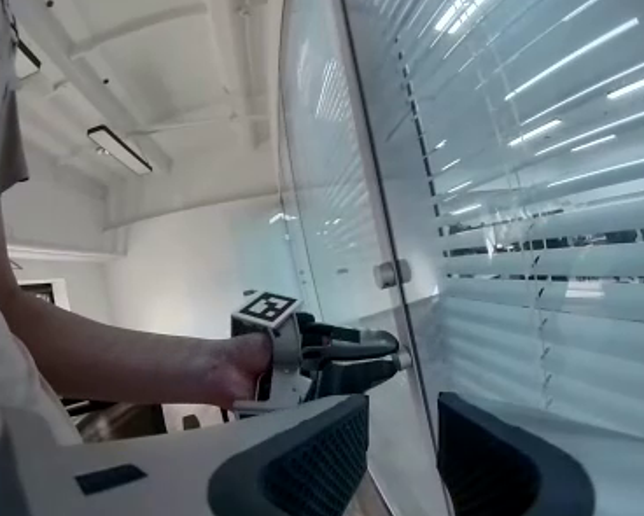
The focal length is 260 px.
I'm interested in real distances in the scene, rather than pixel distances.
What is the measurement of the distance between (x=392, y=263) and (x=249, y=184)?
15.441ft

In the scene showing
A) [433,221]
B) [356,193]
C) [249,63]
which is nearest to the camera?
[433,221]

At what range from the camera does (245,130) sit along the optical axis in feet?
13.850

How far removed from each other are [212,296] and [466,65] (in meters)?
4.669

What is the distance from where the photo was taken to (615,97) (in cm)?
6.3

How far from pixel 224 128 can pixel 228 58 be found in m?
1.601

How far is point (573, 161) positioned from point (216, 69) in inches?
142.29

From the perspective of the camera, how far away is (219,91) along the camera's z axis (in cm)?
312.1

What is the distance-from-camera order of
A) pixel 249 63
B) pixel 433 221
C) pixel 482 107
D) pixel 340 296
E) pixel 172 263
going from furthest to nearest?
pixel 172 263 > pixel 249 63 > pixel 340 296 > pixel 433 221 > pixel 482 107

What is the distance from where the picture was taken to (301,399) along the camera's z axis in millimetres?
244

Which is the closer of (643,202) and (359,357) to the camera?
(643,202)

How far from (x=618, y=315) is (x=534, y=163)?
4.12 inches

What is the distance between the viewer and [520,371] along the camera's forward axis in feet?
0.515

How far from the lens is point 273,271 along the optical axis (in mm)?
4479

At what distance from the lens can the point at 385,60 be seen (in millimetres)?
284

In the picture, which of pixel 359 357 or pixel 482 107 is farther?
pixel 359 357

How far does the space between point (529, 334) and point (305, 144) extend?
3.056 feet

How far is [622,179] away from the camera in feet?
0.228

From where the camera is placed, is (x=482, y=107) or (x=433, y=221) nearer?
(x=482, y=107)

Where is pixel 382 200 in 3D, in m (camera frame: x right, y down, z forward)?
(0.070, -0.070, 0.310)

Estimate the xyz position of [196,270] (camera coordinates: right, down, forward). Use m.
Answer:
(-2.054, 0.189, 4.404)

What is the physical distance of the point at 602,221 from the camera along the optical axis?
0.084m

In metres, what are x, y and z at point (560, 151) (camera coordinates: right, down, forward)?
(0.128, -0.063, 0.102)
